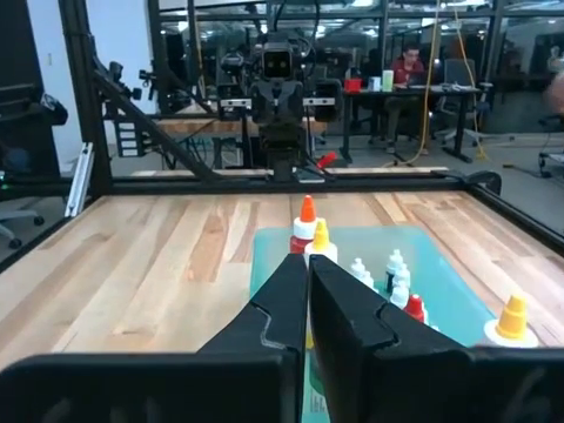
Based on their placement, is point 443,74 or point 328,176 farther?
point 443,74

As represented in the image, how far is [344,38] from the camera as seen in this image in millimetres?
4437

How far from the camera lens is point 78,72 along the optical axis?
668 millimetres

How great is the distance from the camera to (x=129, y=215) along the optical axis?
2.172ft

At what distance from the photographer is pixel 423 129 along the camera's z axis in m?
4.725

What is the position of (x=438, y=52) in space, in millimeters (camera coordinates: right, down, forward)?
(1833, -1861, 4466)

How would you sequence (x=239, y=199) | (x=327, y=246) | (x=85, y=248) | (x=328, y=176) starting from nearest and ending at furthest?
(x=327, y=246), (x=85, y=248), (x=239, y=199), (x=328, y=176)

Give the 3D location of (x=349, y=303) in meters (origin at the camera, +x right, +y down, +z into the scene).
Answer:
(0.013, 0.018, 0.076)

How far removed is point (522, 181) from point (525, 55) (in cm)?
187.2

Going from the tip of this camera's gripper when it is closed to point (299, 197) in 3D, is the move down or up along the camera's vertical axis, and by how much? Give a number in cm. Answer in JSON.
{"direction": "up", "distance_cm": 4.4}

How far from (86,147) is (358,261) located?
0.576m

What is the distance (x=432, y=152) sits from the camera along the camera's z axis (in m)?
4.781

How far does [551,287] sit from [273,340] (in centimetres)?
49.3

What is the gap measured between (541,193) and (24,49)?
4.526 metres

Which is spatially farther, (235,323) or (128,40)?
(128,40)

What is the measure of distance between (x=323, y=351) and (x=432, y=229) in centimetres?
54.8

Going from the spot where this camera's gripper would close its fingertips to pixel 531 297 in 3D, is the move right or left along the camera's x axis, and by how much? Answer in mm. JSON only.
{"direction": "right", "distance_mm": 264}

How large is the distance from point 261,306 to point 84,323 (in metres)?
0.378

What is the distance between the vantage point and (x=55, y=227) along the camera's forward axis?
2.009 ft

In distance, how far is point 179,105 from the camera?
7.723 ft

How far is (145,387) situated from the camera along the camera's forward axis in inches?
1.36

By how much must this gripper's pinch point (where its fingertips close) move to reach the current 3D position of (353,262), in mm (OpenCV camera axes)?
(74, 42, 338)

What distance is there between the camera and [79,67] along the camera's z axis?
2.188 feet

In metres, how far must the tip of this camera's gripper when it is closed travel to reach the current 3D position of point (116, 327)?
0.333

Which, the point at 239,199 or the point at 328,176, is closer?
the point at 239,199

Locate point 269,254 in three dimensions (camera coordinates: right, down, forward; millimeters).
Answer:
(-14, 49, 440)

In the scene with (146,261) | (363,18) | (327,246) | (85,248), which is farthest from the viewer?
(363,18)
